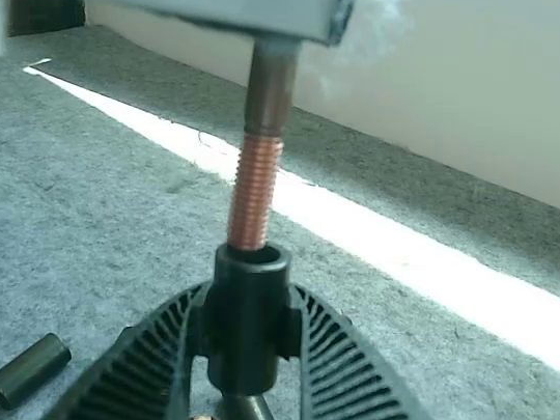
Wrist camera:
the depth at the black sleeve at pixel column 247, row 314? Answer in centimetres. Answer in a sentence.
The depth of the black sleeve at pixel column 247, row 314 is 11.6 centimetres.
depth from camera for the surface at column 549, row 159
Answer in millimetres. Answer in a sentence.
The camera sees the surface at column 549, row 159 at a depth of 418 millimetres.
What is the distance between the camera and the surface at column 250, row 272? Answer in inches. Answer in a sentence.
The distance between the lens and the surface at column 250, row 272 is 4.5 inches.
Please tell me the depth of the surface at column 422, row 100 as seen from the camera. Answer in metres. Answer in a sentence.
In this image, the depth of the surface at column 422, row 100 is roughly 0.462 metres.
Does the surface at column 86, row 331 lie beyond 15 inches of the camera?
No
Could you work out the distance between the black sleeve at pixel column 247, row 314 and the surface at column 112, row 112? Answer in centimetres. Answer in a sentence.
Measured in 3D, the distance from the black sleeve at pixel column 247, row 314 to the surface at column 112, row 112 is 41.7 centimetres.
